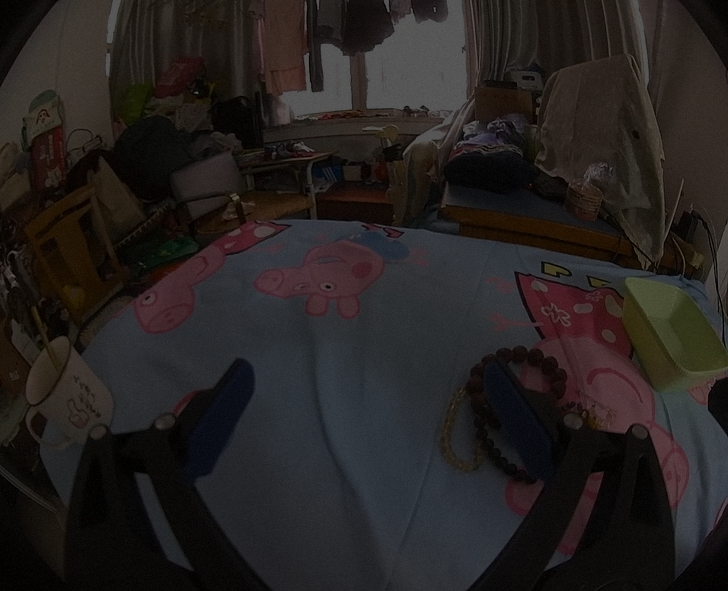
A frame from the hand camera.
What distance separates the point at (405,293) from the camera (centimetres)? 32.2
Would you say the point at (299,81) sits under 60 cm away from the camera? no
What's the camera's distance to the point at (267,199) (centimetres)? 151.4
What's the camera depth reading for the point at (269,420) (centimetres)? 19.5
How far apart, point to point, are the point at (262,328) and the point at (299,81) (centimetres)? 165.4
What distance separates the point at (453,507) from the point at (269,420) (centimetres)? 15.3
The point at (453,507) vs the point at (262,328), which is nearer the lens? point at (453,507)
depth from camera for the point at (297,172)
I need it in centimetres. 151.8
